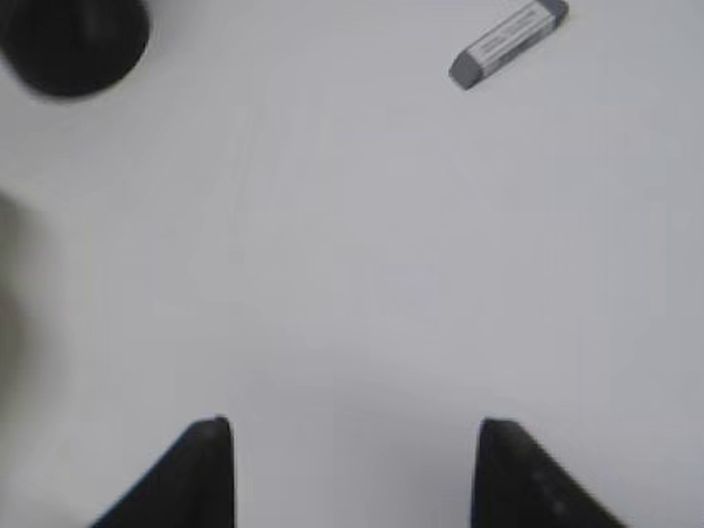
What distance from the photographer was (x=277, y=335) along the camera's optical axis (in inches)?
13.89

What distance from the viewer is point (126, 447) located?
0.341 metres

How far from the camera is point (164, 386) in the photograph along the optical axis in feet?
1.148

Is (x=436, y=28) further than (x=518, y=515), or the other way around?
(x=436, y=28)

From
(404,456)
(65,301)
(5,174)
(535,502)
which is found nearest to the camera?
(535,502)

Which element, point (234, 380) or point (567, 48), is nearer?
point (234, 380)

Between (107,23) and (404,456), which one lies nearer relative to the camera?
(404,456)

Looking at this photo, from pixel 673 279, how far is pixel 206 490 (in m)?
0.286

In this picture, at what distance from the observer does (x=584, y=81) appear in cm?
38.9

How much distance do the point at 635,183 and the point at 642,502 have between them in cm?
13.7

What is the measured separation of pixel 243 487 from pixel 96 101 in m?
0.216

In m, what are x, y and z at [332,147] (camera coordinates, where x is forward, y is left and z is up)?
(0.390, 0.010, 0.056)

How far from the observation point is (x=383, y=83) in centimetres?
40.2

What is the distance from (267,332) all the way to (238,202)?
0.224 feet

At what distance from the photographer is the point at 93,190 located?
1.300ft

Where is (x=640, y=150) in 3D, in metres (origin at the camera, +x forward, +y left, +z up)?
(0.369, -0.130, 0.051)

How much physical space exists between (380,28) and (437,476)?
0.742 feet

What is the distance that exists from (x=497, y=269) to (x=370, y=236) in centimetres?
5.8

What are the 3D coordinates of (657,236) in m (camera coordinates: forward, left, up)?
(0.351, -0.130, 0.012)

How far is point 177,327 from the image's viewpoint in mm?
361

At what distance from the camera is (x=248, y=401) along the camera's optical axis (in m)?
0.342

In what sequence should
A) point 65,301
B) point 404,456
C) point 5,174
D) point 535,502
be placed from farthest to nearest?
point 5,174 → point 65,301 → point 404,456 → point 535,502

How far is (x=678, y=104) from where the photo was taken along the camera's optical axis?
0.377m
